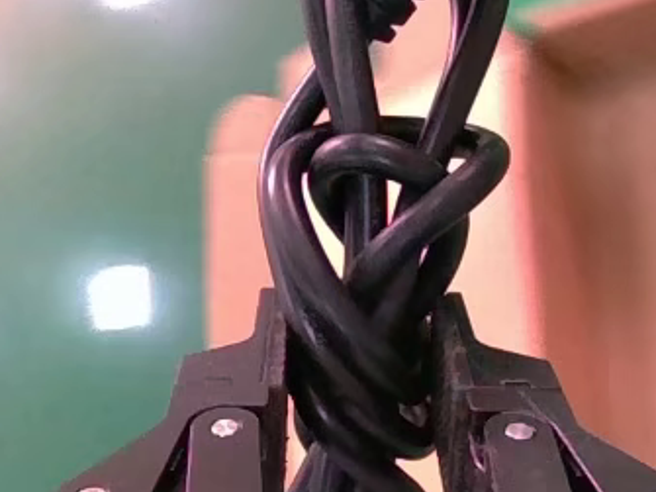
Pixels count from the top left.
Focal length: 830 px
Operator: How much deeper does the spot at (353, 191) sit in the image than the spot at (212, 402)? No need to be exact.
Robot: 1 inch
Operator: How much deeper does the spot at (566, 147) sit in the image than the spot at (329, 146)? No need to be exact.
Robot: 11 inches
Operator: What's the length of the vector from the spot at (353, 191) to the spot at (212, 402)? No need to be exact.
Robot: 2 inches
